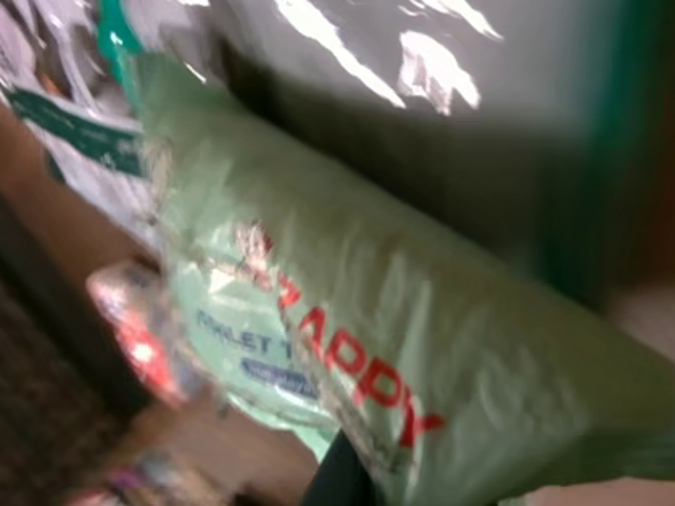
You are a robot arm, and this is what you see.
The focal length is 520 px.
depth reading for the surface at (596,403):
5.8 cm
the surface at (485,376) z distance from camera:
6.1 cm
the surface at (525,103) observed depth:
7.8 cm
